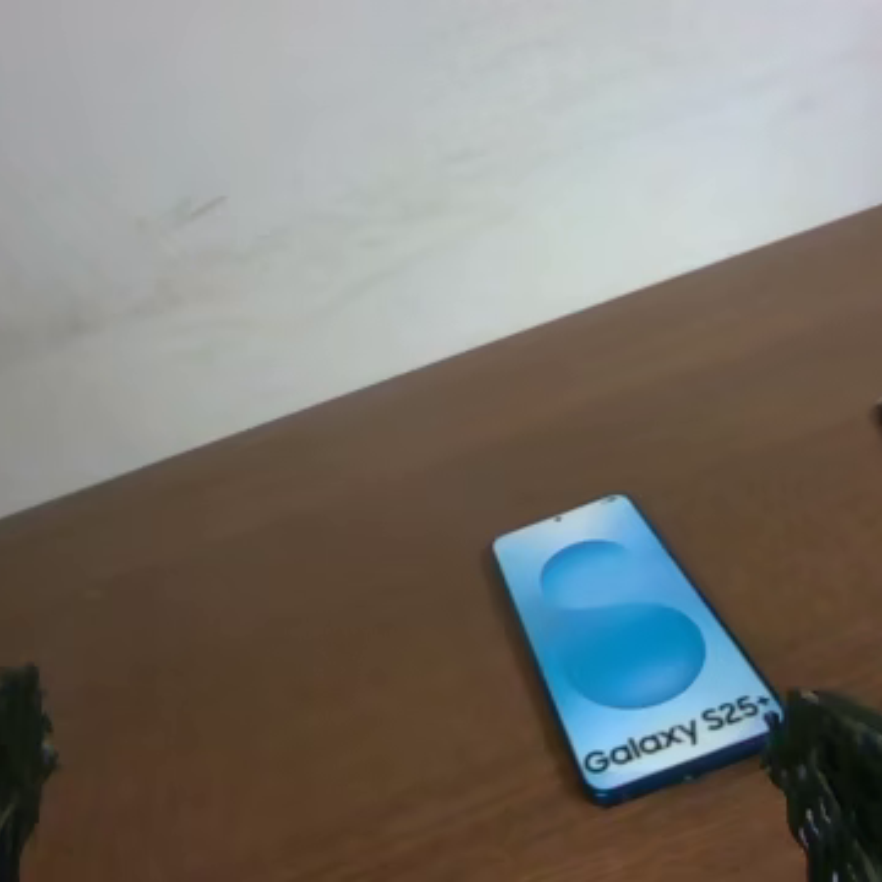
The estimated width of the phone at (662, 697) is 7.4 cm.
